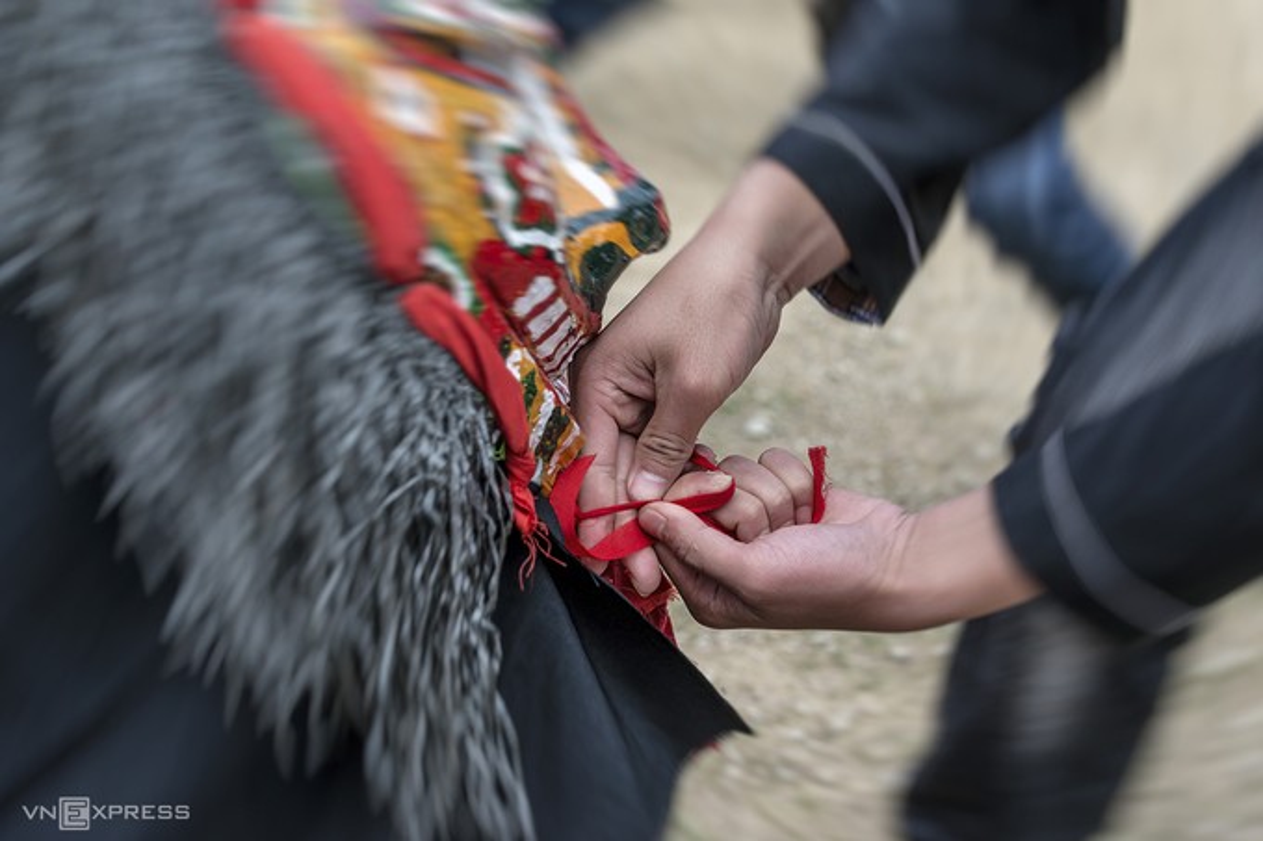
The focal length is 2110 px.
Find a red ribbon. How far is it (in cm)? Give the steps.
Pixel: (632, 530)
Endpoints: (558, 522), (825, 481)
Apparent size = √((825 - 558)² + (522 - 481)²) = 270 px
Real size ≈ 13.0 cm
Distance = focal length · real size / apparent size = 2110 · 13.0 / 270 = 101.6 cm
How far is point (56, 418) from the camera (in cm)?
81.9
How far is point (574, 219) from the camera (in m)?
0.915
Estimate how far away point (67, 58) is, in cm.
79.9
